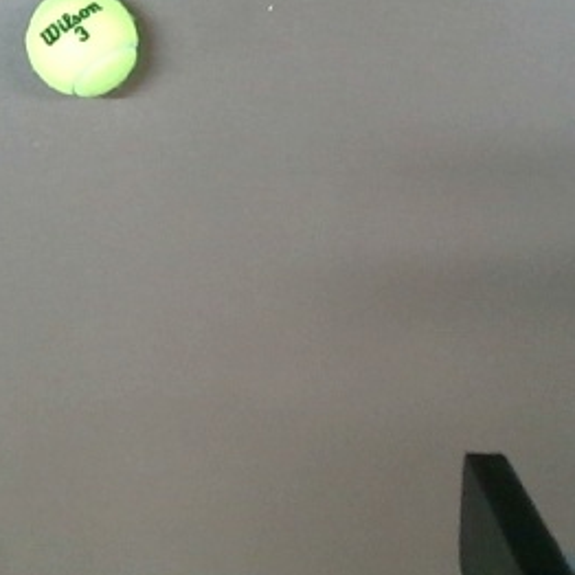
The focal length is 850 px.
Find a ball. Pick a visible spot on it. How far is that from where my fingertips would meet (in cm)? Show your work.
Where the fingertips would meet: pixel (212, 500), depth ≈ 16.4 cm
Ball: pixel (82, 42), depth ≈ 51.0 cm
Ahead = object depth - fingertip depth = 51.0 - 16.4 = 34.6 cm
Right of the fingertips ≈ -10.0 cm
Down from the fingertips ≈ -14.3 cm
Distance = sqrt(ahead^2 + right^2 + down^2) = sqrt(34.6^2 + (-10.0)^2 + (-14.3)^2) = 38.8 cm
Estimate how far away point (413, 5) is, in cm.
57.0
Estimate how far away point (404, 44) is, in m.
0.574
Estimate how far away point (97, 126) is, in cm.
57.9
